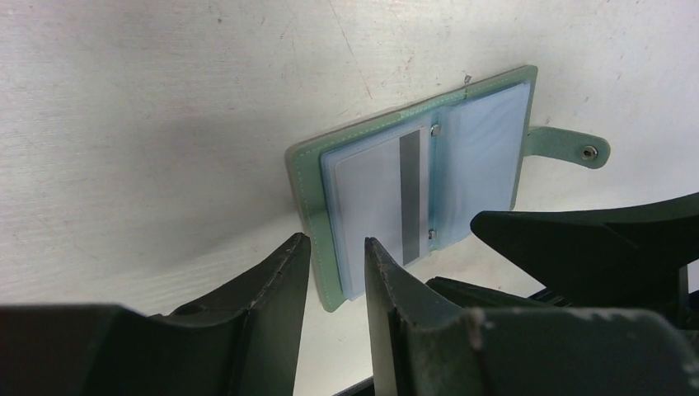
sensor-to-surface at (594, 65) distance	24.4 centimetres
Distance (the surface at (361, 182), the surface at (90, 210))	11.0 centimetres
sensor-to-surface at (90, 210) distance	12.3 centimetres
the surface at (404, 156) camera depth	17.8 centimetres
the surface at (36, 101) distance from lens	10.3 centimetres
distance from camera to the surface at (361, 182)	17.5 centimetres
